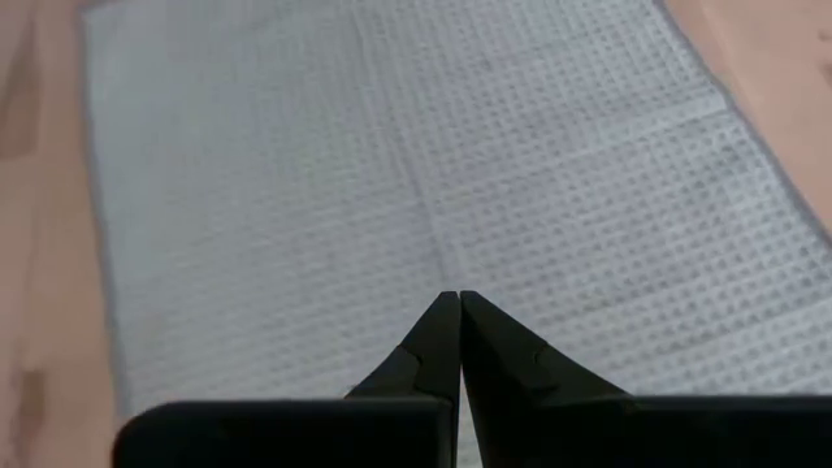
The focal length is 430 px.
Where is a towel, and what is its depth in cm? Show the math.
Pixel: (390, 169)
Opposite edges: (99, 208), (787, 186)
Size in the image = √((787 − 99)² + (208 − 186)²) = 688 px
True size ≈ 35.8 cm
Distance from the camera = focal length × true size ÷ size in the image = 430 × 35.8 ÷ 688 = 22.4 cm
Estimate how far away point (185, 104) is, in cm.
24.7
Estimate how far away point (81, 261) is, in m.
0.223
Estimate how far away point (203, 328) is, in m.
0.208
